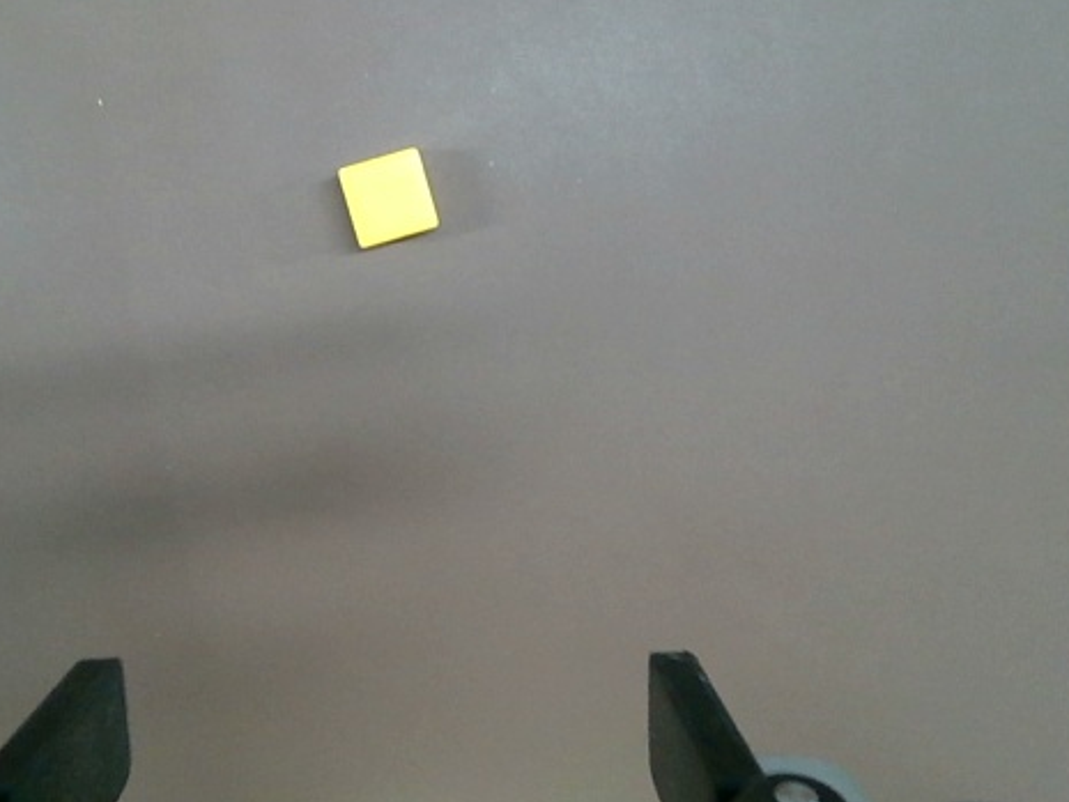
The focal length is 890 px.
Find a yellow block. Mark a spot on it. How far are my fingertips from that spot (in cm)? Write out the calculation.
Where the fingertips would meet: pixel (388, 669), depth ≈ 16.4 cm
Yellow block: pixel (387, 194), depth ≈ 55.2 cm
Forward = object depth − fingertip depth = 55.2 − 16.4 = 38.8 cm
Right of the fingertips ≈ -2.6 cm
Down from the fingertips ≈ -15.4 cm
Straight-line distance = √(forward² + right² + down²) = √(38.8² + (-2.6)² + (-15.4)²) = 41.8 cm
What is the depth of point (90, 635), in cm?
63.7
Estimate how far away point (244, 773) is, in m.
0.657
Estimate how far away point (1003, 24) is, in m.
0.561
